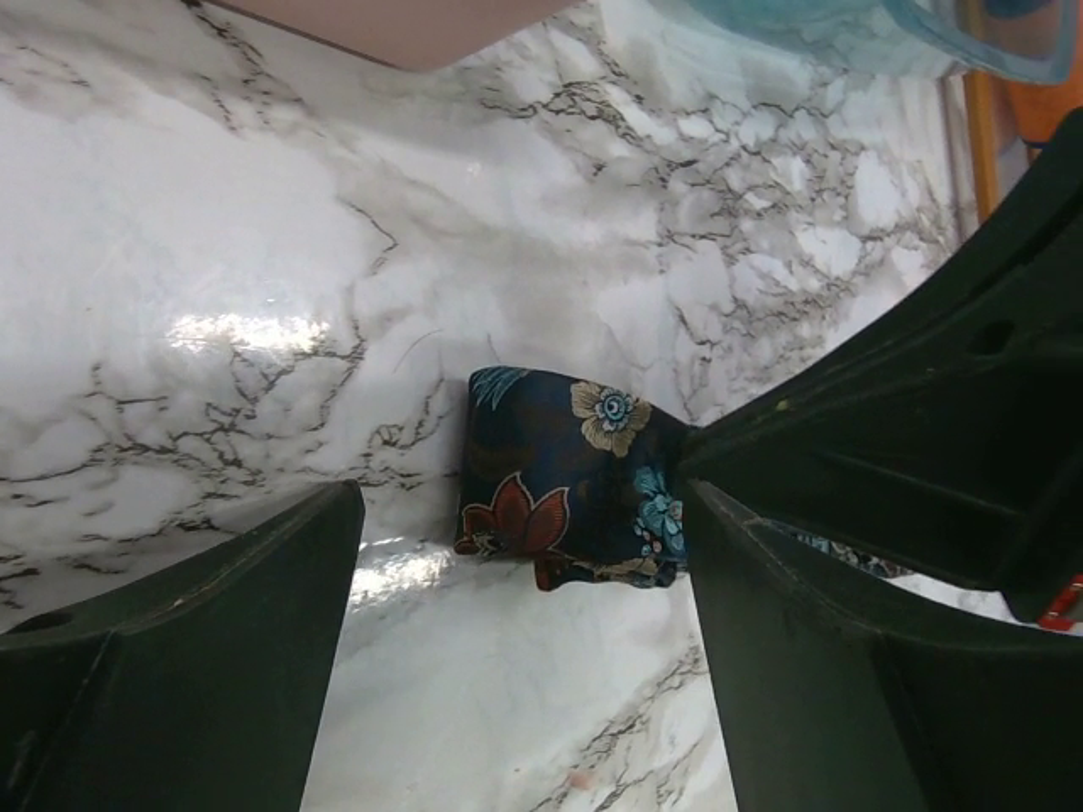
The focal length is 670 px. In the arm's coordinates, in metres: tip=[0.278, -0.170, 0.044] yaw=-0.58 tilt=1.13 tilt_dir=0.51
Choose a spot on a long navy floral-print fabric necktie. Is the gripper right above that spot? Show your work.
Long navy floral-print fabric necktie: at (569, 457)
Going straight down, the gripper lands at: (475, 494)
Error right in the image ≈ 0.016 m
Error up in the image ≈ 0.010 m
Image right, in the arm's axes = (cos(yaw), sin(yaw)) = (cos(-0.58), sin(-0.58)) = (0.836, -0.548)
Image up, in the arm's axes = (-sin(yaw), cos(yaw)) = (0.548, 0.836)
Move = error right × image right + error up × image up = 0.016 × (0.836, -0.548) + 0.010 × (0.548, 0.836) = (0.019, 0.000) m
New position = tip + move = (0.278, -0.170) + (0.019, 0.000) = (0.297, -0.170) m
Distance to move = √(0.019² + 0.000²) = 0.019 m
Lined up (within 0.02 m)? 0.019 < 0.02, so yes
